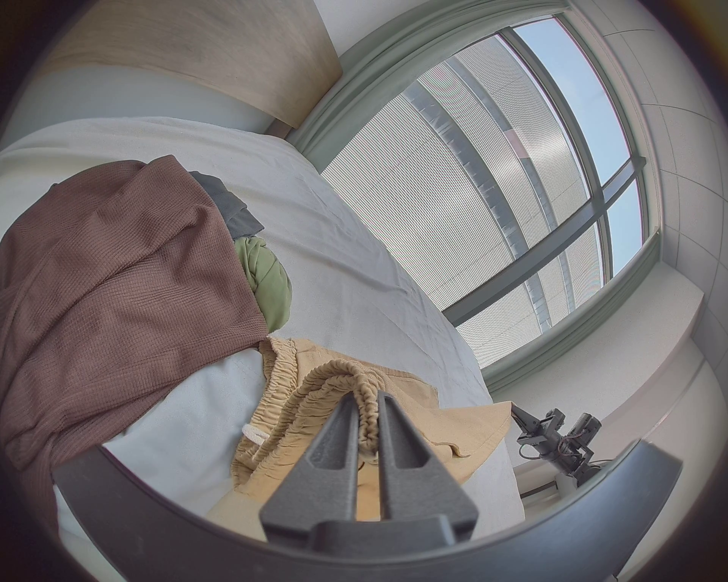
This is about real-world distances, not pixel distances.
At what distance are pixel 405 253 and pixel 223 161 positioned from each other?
3.616 ft

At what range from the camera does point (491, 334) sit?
57.29 inches

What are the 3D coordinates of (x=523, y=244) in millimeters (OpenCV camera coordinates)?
(1183, -347, 1178)

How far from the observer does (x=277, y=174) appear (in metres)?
0.505

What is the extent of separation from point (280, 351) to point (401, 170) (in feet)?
3.794

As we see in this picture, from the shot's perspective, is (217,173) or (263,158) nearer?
(217,173)

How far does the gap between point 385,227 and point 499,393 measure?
198.3 cm

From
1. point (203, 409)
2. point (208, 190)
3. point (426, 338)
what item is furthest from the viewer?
point (426, 338)

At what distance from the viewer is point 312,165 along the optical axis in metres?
0.898

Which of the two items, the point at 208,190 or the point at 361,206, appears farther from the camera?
the point at 361,206

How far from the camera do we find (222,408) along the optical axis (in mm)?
116

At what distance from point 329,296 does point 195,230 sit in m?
0.254

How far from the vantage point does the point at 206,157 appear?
282 millimetres

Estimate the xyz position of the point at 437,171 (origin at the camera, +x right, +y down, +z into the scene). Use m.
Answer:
(0.431, -0.700, 0.993)

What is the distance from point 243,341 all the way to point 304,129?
3.650ft

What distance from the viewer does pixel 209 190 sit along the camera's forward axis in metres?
0.186

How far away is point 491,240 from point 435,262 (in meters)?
0.431

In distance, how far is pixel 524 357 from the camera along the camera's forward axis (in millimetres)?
1435

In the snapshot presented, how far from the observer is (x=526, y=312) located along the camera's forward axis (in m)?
1.329

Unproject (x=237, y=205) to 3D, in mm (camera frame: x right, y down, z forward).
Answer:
(-169, -117, 223)

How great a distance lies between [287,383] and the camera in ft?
0.524

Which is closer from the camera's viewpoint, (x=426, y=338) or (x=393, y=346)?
(x=393, y=346)

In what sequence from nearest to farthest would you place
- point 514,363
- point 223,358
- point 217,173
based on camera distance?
1. point 223,358
2. point 217,173
3. point 514,363
